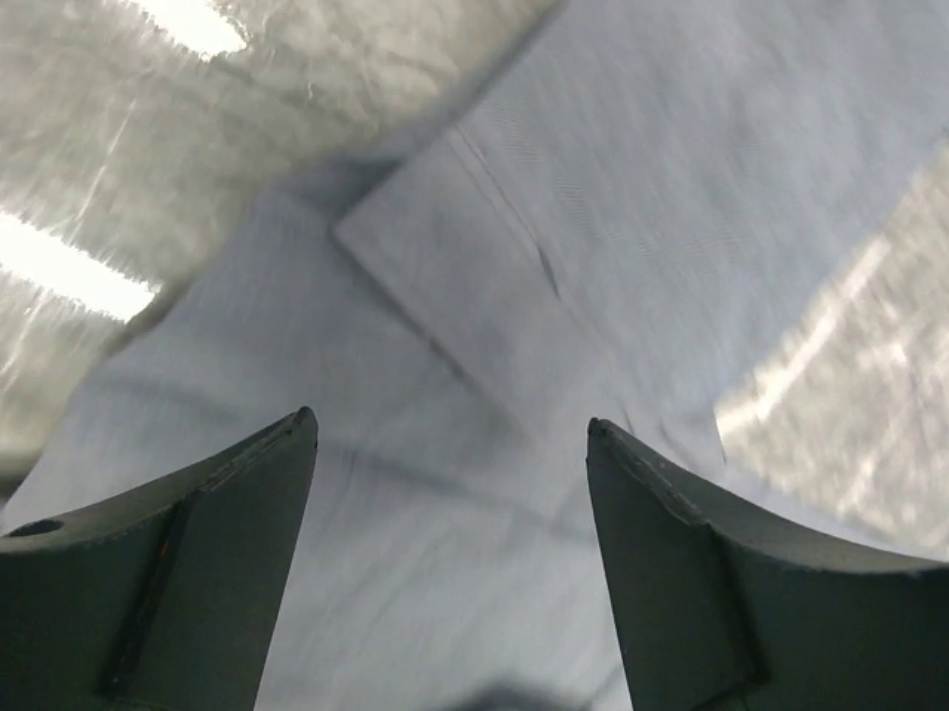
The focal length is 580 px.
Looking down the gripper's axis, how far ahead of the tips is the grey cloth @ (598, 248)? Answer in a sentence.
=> The approach depth from the fingertips to the grey cloth @ (598, 248) is about 3.6 inches.
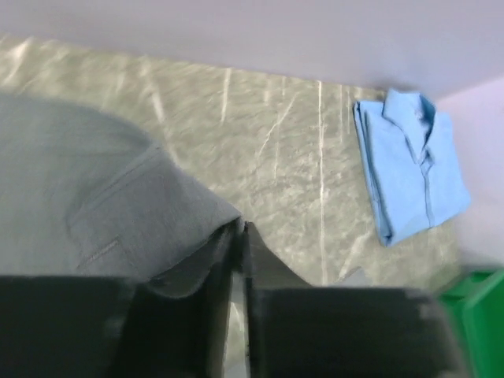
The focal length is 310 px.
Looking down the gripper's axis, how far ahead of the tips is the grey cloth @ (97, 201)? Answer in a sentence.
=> The approach depth from the fingertips to the grey cloth @ (97, 201) is about 2.2 inches.
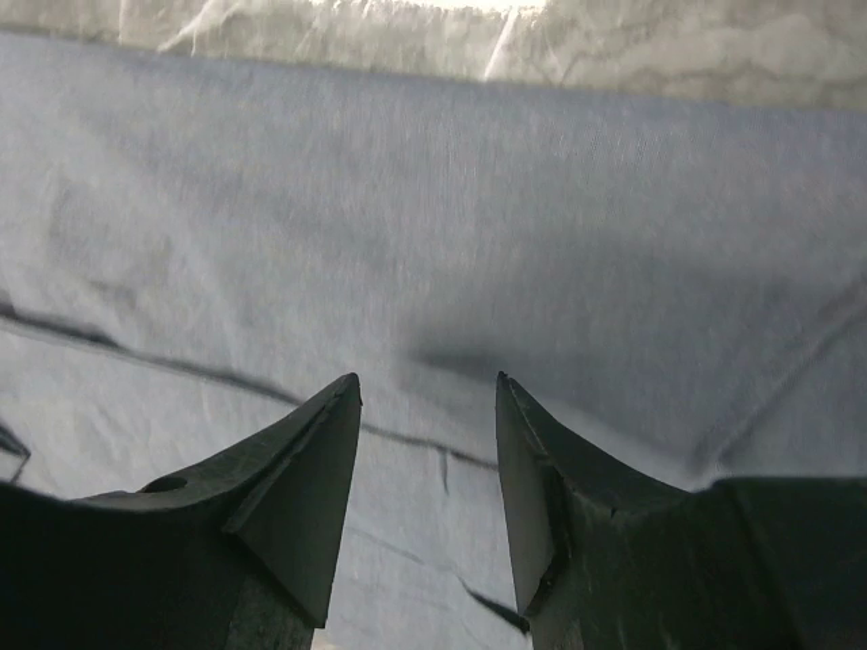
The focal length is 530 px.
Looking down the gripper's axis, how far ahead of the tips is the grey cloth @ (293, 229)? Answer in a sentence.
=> The approach depth from the fingertips to the grey cloth @ (293, 229) is about 1.8 inches.
